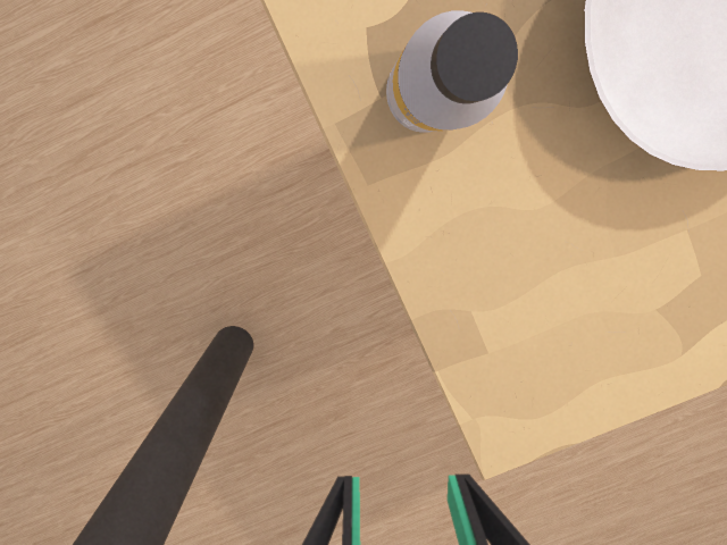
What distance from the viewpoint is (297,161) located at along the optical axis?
929 mm

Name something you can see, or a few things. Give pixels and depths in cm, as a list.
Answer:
- bowl (663, 75): 27.7 cm
- bottle (452, 72): 16.8 cm

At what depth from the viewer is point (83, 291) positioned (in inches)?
39.01

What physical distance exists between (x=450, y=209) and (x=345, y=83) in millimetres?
103

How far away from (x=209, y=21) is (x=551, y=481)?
4.298ft

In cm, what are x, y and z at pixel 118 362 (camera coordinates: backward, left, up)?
(-104.0, 56.0, -20.6)

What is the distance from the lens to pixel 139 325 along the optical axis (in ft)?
3.336

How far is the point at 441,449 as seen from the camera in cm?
113.2

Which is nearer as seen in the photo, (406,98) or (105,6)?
(406,98)

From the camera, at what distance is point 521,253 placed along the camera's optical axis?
0.310 meters

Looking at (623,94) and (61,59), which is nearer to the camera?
(623,94)

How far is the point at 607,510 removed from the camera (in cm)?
120.1

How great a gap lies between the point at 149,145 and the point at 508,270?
83.7 cm

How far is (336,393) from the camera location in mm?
1079

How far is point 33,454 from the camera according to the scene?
1.101 meters

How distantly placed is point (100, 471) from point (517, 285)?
1.203 metres

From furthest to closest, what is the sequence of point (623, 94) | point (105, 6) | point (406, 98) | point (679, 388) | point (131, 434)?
point (131, 434) → point (105, 6) → point (679, 388) → point (623, 94) → point (406, 98)

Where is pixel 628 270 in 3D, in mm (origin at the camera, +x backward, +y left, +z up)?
(-316, -184, 1)
